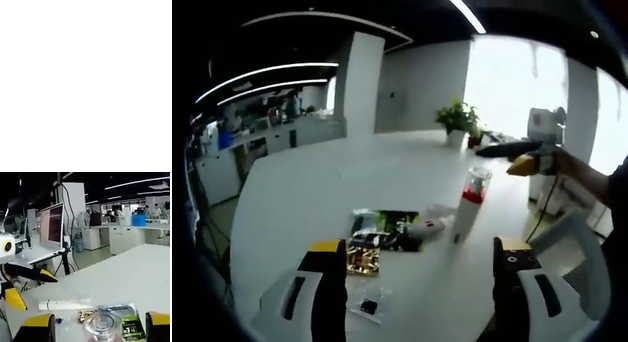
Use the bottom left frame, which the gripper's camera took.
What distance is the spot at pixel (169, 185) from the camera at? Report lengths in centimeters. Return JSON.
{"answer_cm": 399.5}
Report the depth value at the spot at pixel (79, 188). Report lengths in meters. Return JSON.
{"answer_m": 4.463}
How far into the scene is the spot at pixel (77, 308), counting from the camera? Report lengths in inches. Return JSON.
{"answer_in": 15.9}
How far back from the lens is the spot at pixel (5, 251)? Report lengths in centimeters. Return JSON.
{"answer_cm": 25.4}
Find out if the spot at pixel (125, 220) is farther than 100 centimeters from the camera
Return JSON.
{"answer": true}
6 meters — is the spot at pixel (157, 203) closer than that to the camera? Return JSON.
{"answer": true}
